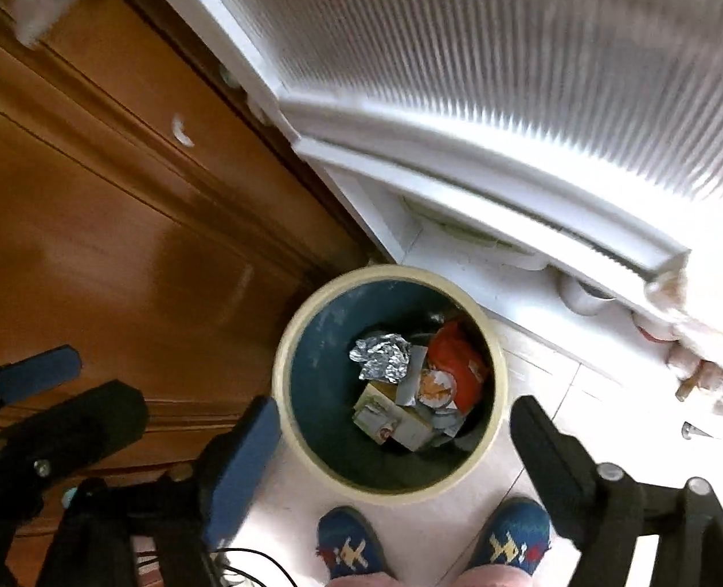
<question>which one closer to camera, the crumpled foil ball at (381,360) or the white ribbed door at (566,54)?</question>
<answer>the white ribbed door</answer>
<question>What depth does the camera see the red wrapper at (452,357) at, in inches?</question>
<answer>16.2 inches</answer>
<question>Which is nearer to us in this shot, point (678,384) or point (633,241)?</question>
<answer>point (633,241)</answer>
<question>In this picture, how far from the camera is point (315,34), in inches?</question>
<answer>5.1 inches</answer>
<question>In this picture, how far from the camera is point (564,548), in inches?</question>
<answer>14.9 inches</answer>
<question>Estimate how far from the lens point (167,498) is. Use inches.</question>
<answer>2.6 inches</answer>
